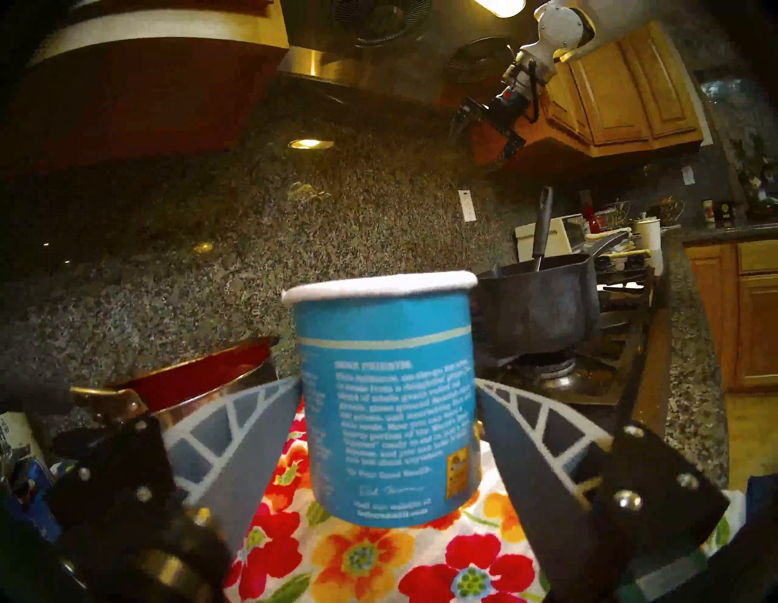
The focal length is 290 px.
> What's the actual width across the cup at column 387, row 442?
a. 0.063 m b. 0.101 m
a. 0.063 m
